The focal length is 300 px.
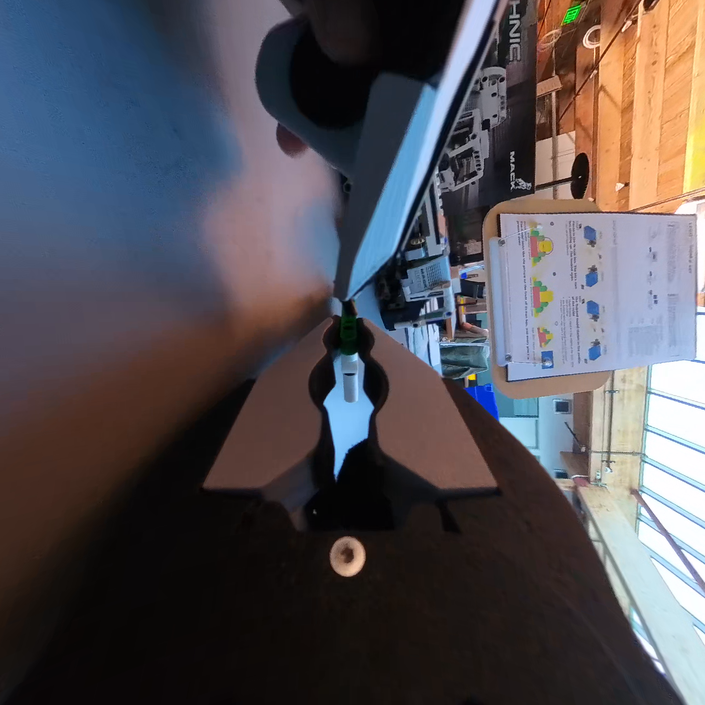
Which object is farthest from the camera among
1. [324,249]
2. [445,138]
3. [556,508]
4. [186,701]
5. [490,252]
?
[490,252]

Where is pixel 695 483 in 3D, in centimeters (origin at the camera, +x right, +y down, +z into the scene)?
(578.2, 221.4, 499.0)

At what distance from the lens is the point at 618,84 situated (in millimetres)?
4884

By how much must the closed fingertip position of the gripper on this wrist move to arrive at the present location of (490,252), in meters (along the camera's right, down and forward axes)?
(0.234, -0.153, 0.346)

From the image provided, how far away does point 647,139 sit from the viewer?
13.780ft

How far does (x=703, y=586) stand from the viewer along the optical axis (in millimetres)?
4263

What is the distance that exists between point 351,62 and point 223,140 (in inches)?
2.17

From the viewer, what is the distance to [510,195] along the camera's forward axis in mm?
495

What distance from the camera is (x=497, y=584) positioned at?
1.82 inches

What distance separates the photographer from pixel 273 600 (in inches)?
1.76

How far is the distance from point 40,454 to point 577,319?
668mm

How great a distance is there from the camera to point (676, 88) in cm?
377.0

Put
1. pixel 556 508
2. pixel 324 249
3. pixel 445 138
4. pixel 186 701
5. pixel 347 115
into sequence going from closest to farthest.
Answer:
pixel 186 701 < pixel 556 508 < pixel 347 115 < pixel 445 138 < pixel 324 249

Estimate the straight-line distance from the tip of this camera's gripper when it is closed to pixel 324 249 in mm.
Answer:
56

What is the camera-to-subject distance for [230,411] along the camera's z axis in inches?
3.29

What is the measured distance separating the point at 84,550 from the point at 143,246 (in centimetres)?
7.0

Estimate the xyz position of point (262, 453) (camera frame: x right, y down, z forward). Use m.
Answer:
(-0.022, 0.024, 0.071)

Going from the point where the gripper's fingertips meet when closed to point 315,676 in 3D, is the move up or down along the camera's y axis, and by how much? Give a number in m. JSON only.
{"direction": "down", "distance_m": 0.057}

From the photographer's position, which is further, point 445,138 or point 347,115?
point 445,138

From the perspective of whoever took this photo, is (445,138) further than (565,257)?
No

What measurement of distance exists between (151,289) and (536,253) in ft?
1.95

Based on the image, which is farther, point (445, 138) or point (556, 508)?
point (445, 138)

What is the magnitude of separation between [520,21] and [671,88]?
19.739ft

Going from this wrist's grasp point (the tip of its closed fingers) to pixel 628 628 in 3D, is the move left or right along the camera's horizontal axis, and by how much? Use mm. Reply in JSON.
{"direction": "right", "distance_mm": 43}

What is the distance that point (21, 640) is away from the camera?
2.04 inches

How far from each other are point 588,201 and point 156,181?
0.69 meters

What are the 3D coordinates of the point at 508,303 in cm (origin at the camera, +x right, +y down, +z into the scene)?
(26.4, -8.2, 50.1)
